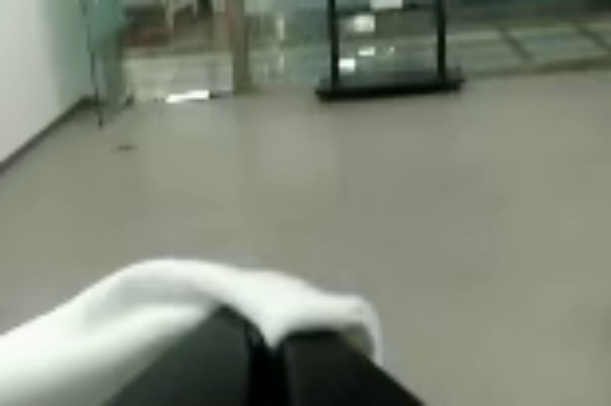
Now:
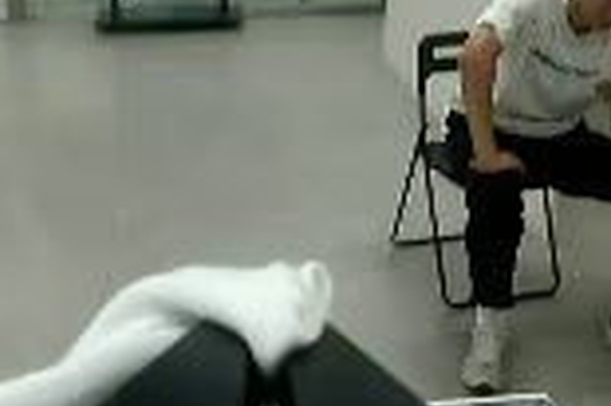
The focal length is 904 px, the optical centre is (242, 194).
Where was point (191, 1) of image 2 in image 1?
[410, 67]
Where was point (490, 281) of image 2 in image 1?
out of view
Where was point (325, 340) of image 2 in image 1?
on the gripper
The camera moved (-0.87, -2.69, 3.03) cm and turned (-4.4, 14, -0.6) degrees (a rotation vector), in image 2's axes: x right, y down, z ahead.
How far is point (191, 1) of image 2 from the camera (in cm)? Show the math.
Match in image 1: (410, 67)
Lens distortion: small
With the camera's turn undone = (410, 67) rotated by (4.4, -14, 0.6) degrees = (189, -2)
Shift in y = -2 - 1 = -3 px, too small to triangulate
Depth by eye: about 515.2 cm
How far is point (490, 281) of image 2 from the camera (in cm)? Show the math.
Match in image 1: out of view, so can't triangulate
Depth by eye: about 232.3 cm
